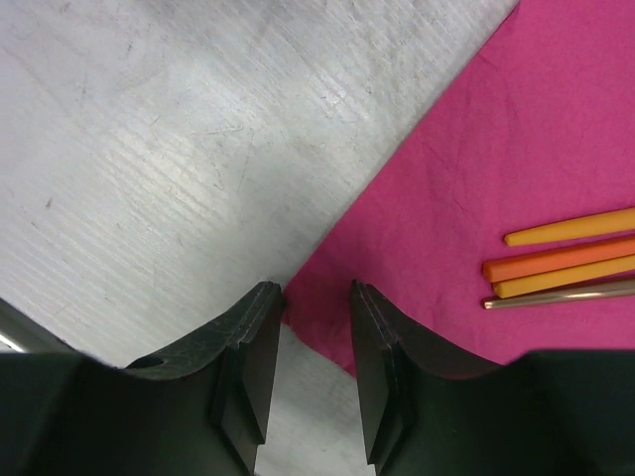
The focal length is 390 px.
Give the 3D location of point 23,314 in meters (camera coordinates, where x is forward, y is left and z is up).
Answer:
(0.149, 0.112, -0.030)

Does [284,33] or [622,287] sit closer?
[284,33]

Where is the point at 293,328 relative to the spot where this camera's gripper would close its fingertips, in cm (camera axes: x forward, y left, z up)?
(0.5, 0.6, -1.8)

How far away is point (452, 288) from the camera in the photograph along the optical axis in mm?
155

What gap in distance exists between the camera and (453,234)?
15.0cm

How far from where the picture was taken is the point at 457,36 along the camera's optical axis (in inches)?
5.35

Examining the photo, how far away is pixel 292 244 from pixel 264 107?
1.99 inches

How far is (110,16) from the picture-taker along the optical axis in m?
0.128

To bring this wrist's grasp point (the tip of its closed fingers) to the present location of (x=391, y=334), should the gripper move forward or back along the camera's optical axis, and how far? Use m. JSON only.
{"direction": "back", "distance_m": 0.059}

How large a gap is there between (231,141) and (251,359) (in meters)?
0.080

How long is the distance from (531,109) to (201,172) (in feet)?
0.400

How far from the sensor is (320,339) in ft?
0.512

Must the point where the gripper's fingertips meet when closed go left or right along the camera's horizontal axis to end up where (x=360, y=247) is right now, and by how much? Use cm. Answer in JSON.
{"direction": "right", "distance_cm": 2.0}

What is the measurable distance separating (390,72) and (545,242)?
0.292 ft

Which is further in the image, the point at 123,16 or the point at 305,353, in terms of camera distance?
the point at 305,353

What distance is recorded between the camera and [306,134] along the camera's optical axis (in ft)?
0.459

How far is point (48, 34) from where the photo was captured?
0.128 m

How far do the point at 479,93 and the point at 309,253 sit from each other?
0.085m

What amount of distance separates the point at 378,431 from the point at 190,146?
4.27 inches

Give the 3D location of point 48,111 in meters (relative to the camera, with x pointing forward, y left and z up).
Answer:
(0.133, 0.092, 0.043)

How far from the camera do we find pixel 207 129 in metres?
0.137

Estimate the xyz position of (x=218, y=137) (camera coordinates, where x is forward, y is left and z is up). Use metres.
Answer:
(0.138, 0.034, 0.035)

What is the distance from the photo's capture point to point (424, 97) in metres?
0.140

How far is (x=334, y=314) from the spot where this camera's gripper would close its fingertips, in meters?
0.017
